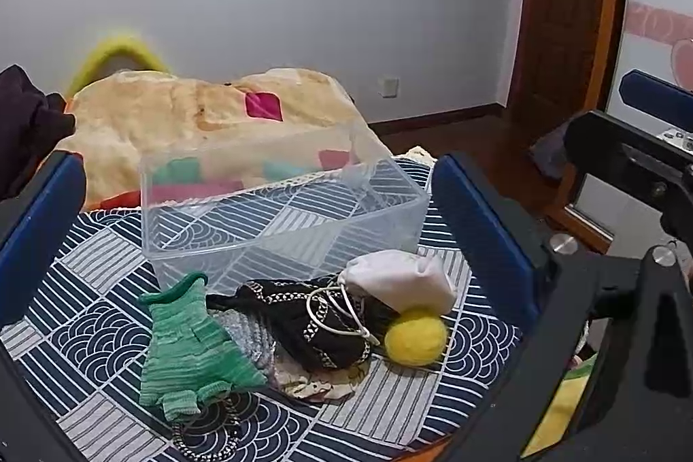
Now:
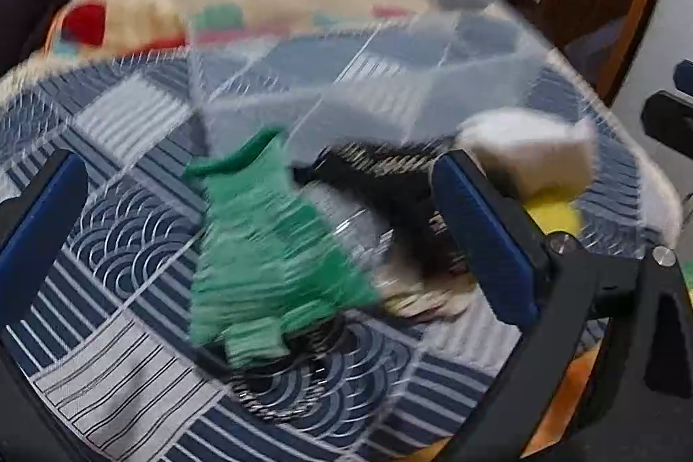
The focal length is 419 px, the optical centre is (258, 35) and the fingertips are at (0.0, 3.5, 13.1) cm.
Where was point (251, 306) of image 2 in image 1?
[177, 382]
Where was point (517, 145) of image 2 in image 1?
[379, 280]
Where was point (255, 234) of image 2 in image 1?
[180, 339]
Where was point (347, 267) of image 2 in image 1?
[240, 361]
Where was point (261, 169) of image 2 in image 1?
[187, 300]
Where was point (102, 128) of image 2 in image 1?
[82, 267]
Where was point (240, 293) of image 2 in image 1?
[169, 374]
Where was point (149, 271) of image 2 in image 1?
[118, 366]
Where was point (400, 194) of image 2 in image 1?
[284, 315]
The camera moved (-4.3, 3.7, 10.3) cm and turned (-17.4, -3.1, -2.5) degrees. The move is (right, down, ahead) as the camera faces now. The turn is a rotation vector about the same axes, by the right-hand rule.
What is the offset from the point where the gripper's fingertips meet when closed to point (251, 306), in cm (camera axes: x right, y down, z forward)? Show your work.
In image 1: (177, 382)
Lens distortion: too large to triangulate
Depth by eye ≈ 14.0 cm
Right of the camera ≈ -0.3 cm
Down from the camera ≈ 10.7 cm
Offset = (right, down, depth) - fingertips = (-0.3, 10.7, 14.0) - (0.0, 3.5, 13.1) = (-0.3, 7.2, 0.9) cm
Between the fingers? no
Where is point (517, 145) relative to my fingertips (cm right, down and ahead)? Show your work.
In image 1: (379, 280)
Lens distortion: too large to triangulate
Depth by eye ≈ 18.1 cm
Right of the camera ≈ 13.4 cm
Down from the camera ≈ 5.7 cm
Offset = (right, down, depth) - fingertips = (13.4, 5.7, 18.1) - (0.0, 3.5, 13.1) = (13.4, 2.2, 5.0) cm
Between the fingers? no
